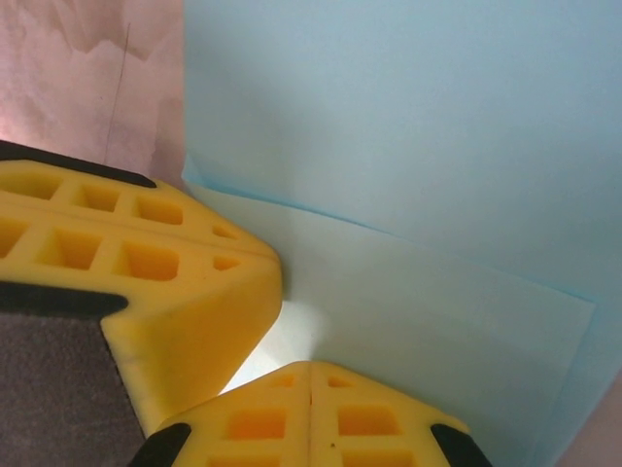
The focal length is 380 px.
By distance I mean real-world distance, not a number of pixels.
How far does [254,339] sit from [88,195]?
0.045 m

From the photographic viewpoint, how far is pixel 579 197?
5.2cm

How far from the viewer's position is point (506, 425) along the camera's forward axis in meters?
0.068

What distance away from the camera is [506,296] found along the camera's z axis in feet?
0.203

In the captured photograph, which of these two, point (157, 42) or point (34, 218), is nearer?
point (34, 218)

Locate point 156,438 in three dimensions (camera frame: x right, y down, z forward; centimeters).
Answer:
(-2.4, 3.1, 5.9)

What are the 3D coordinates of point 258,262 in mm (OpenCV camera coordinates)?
(-11, 5, 79)

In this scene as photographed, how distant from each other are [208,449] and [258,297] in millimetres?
29

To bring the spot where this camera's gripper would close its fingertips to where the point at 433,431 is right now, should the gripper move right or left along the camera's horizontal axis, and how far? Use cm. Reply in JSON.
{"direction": "right", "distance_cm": 1.9}

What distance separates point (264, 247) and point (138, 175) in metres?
0.036

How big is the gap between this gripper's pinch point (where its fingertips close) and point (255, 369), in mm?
19

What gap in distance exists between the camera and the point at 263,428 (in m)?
0.070

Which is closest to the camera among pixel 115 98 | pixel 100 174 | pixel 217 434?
pixel 217 434

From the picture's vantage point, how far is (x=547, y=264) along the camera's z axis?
57 mm

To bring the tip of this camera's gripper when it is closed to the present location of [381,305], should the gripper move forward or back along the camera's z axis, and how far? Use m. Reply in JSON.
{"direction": "back", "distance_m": 0.018}

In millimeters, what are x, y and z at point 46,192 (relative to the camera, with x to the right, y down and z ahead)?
(-53, -9, 75)

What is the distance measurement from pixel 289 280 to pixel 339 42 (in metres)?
0.050

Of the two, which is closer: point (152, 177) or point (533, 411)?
point (533, 411)

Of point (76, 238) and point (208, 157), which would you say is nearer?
point (76, 238)

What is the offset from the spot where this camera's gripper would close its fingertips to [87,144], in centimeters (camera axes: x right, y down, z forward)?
(-7.0, -6.4, 2.4)

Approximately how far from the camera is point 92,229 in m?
0.067

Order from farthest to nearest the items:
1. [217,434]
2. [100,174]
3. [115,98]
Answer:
[115,98] > [100,174] > [217,434]

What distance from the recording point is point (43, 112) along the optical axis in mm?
127

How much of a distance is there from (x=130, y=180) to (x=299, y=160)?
40mm

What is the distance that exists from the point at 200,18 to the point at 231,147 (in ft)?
0.088

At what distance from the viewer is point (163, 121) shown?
0.095 meters

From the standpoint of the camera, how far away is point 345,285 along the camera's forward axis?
7.9cm
